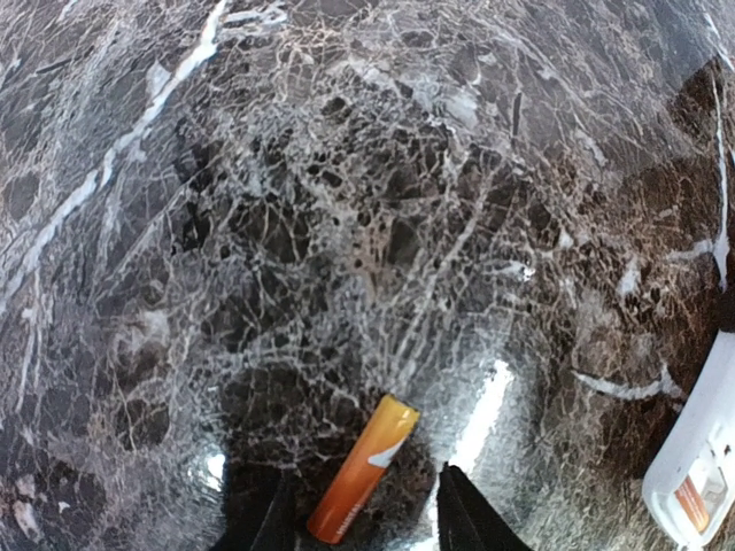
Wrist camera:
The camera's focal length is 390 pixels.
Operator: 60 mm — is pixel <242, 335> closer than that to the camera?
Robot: No
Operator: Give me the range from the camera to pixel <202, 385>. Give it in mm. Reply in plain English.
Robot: Relative to the camera, pixel <202, 385> sits at a depth of 97 mm.
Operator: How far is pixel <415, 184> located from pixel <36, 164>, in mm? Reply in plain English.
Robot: The straight-line distance between pixel <415, 184> and pixel <36, 164> is 122 mm.
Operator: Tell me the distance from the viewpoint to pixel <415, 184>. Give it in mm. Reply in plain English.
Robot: Pixel <415, 184> sits 107 mm from the camera.
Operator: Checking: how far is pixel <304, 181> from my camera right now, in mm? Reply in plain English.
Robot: In camera coordinates, pixel <304, 181> has a depth of 104 mm.
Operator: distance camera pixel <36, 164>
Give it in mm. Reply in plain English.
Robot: Pixel <36, 164> sits 96 mm from the camera.
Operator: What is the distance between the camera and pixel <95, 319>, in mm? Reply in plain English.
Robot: The z-distance from the camera to pixel <95, 319> is 95 mm.
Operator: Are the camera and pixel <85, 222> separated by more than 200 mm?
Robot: No
